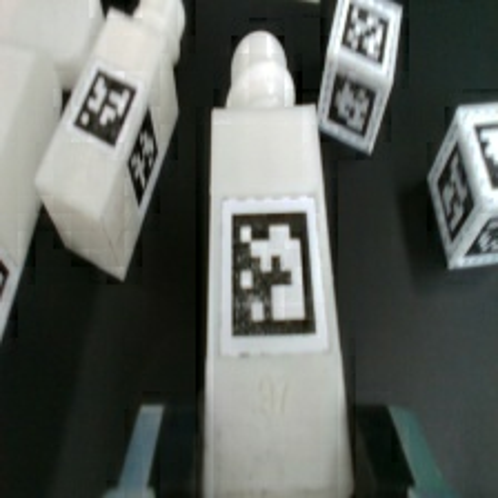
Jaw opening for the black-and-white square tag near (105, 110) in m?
About 0.018 m.
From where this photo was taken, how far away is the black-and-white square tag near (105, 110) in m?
About 0.150 m.
